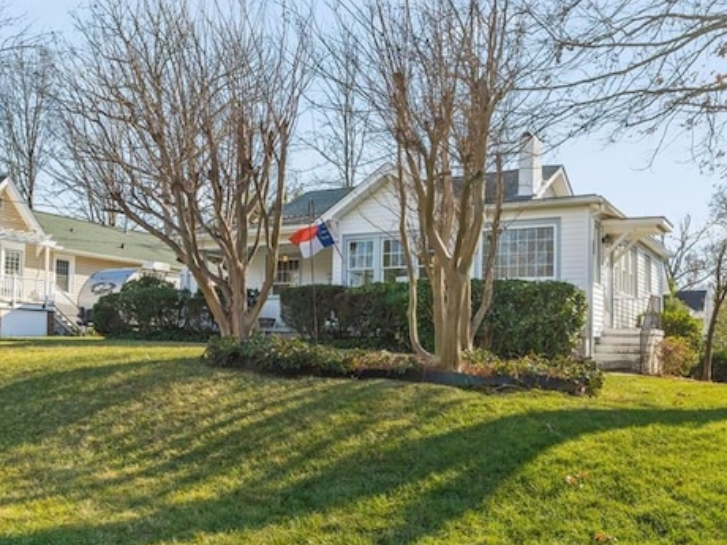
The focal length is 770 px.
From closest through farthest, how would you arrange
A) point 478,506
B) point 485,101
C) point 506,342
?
point 478,506 < point 485,101 < point 506,342

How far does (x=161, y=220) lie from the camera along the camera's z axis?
13180 mm

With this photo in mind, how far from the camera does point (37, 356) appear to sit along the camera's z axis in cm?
1205

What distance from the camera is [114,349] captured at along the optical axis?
13.2 meters

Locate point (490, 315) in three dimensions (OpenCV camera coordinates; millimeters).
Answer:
(2544, 850, 15413)

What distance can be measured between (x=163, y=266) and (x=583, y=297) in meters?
22.0

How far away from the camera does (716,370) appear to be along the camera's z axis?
68.3 feet

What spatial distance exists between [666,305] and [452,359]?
1695 cm

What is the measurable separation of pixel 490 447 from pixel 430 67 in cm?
472

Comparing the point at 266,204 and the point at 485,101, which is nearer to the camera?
the point at 485,101

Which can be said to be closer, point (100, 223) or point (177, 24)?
point (177, 24)

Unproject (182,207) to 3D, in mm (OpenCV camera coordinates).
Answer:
(-2921, -1047, 12287)

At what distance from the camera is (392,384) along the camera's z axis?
8.78 metres

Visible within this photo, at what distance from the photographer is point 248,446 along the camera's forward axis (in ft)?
23.4

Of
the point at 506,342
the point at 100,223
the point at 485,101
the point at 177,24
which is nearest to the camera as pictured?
the point at 485,101

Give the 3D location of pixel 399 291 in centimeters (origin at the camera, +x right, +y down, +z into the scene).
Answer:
(75, 40, 1635)

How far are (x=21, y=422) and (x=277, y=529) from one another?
4.04 m

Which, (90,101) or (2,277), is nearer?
(90,101)

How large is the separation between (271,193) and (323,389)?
20.3 feet

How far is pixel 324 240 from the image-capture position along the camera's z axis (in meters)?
18.9

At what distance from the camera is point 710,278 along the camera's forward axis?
46.6 metres

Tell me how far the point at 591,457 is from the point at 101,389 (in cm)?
560

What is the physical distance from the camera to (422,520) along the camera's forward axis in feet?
18.4
